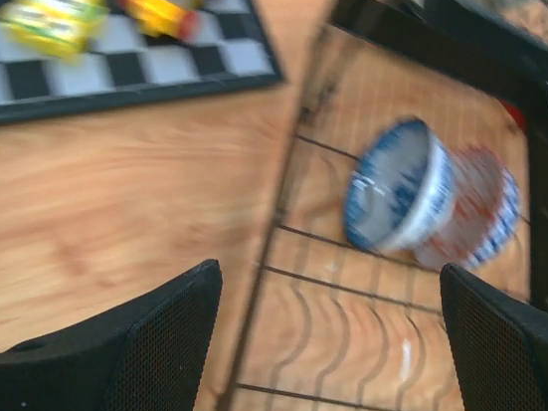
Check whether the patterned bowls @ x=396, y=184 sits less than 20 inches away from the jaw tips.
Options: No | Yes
Yes
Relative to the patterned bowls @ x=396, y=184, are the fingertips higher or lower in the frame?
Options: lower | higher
lower
